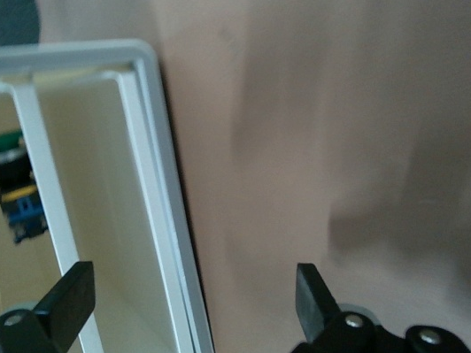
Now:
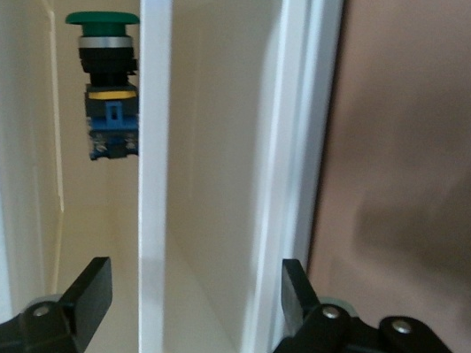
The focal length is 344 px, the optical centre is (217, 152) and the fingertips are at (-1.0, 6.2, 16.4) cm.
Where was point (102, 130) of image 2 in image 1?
[18, 219]
